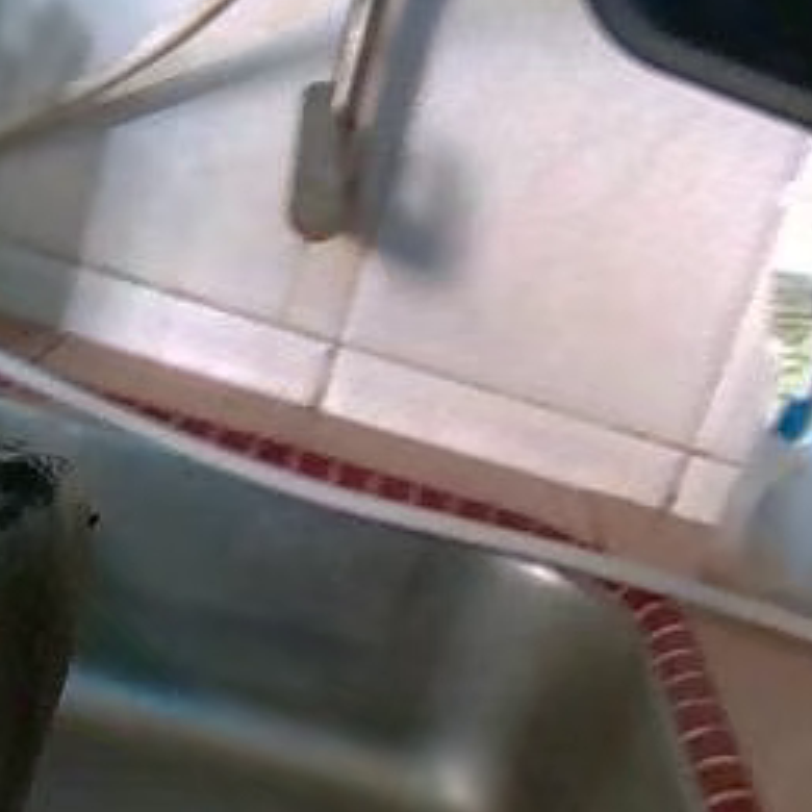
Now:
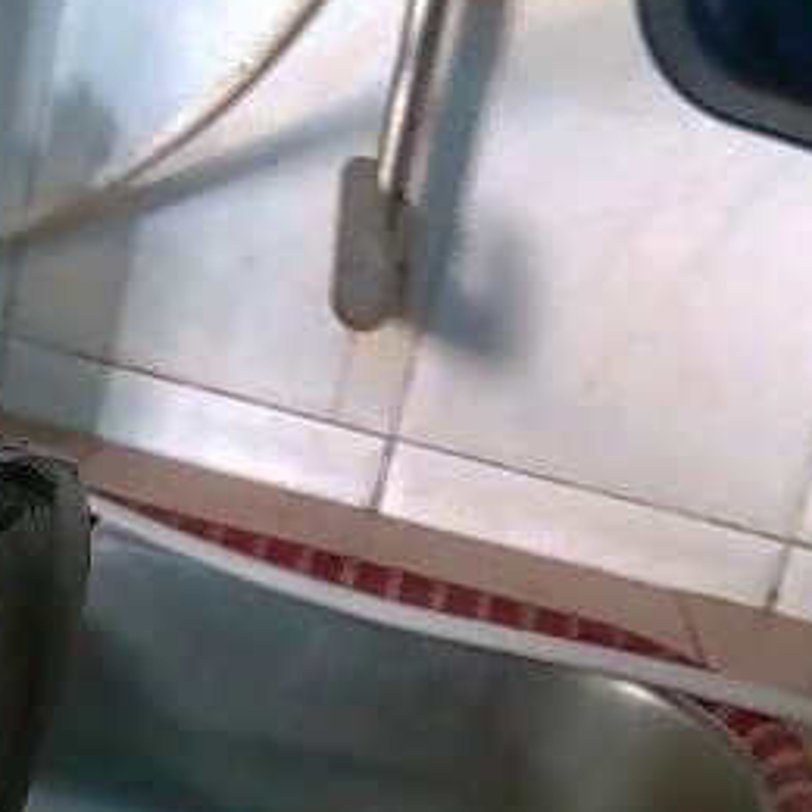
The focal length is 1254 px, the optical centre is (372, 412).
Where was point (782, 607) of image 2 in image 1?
[678, 508]
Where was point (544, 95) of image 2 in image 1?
[488, 34]
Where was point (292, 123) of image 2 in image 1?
[254, 47]
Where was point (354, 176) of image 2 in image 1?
[312, 100]
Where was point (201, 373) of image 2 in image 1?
[161, 275]
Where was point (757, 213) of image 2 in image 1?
[674, 153]
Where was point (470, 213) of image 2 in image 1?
[415, 140]
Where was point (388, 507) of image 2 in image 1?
[330, 405]
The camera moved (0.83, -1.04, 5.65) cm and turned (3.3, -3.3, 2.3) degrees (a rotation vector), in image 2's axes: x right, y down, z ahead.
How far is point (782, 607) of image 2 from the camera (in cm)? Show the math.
Match in image 1: (678, 508)
Lens distortion: small
Without the rotation = (678, 508) rotated by (-3.3, 3.3, -2.3) degrees = (763, 569)
Parallax in y = 569 - 607 = -38 px
Pixels from centre = 569 - 412 = 157 px
Depth = (focal length × move down - pixels from centre × move ahead) / parallax = (1254 × (-1.04) - 157 × 5.65) / (-38) = (-1304.16 - 887.05) / (-38) = -2191.21 / (-38) = 57.7 cm
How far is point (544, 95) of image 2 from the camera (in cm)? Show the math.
Match in image 1: (488, 34)
Lens distortion: small
Without the rotation = (488, 34) rotated by (-3.3, 3.3, -2.3) degrees = (545, 104)
Parallax in y = 104 - 95 = 9 px, too small to triangulate
Depth ≈ 54.3 cm
